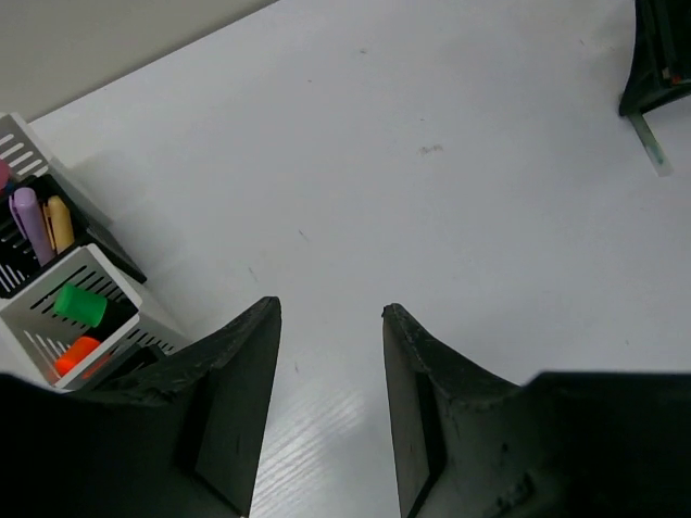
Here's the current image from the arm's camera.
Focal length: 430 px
Of the spot at pixel column 336, row 320 and the spot at pixel column 255, row 376, nearest the camera position is the spot at pixel column 255, row 376.
The depth of the spot at pixel column 623, row 26 is 55.0 cm.
Out of the spot at pixel column 548, row 55 and the spot at pixel column 68, row 389, the one further from the camera is the spot at pixel column 548, row 55.
Relative to the camera, the spot at pixel column 201, row 387 sits at a depth of 7.6 cm.
